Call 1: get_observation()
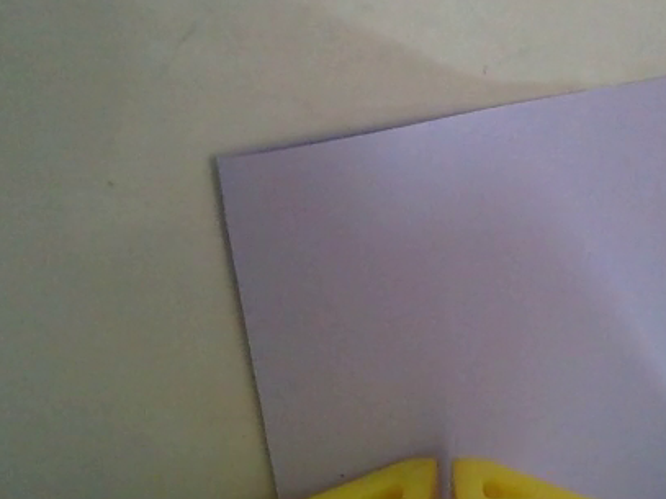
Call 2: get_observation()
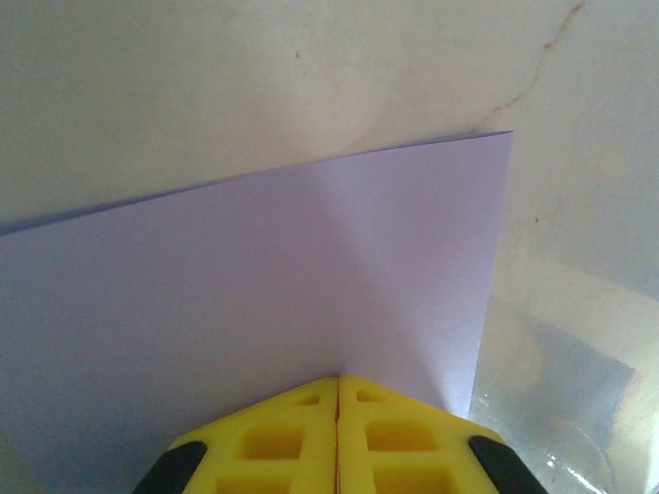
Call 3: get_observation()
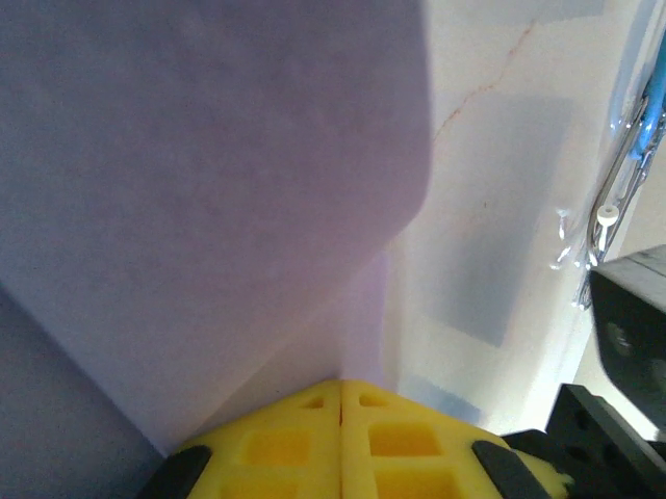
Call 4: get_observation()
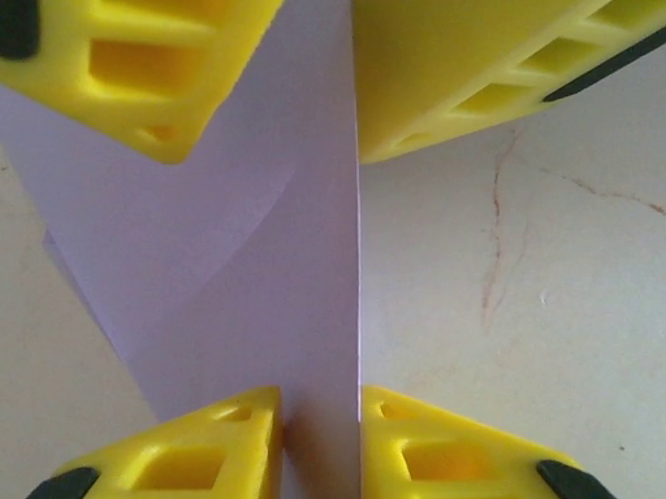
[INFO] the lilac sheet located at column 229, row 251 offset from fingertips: left 2.1 cm, up 1.1 cm, forward 4.1 cm
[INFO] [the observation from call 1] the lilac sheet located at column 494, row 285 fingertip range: 3.1 cm
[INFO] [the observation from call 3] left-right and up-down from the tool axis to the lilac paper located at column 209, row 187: left 1.9 cm, up 5.5 cm
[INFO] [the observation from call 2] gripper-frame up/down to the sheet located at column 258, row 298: up 3.1 cm
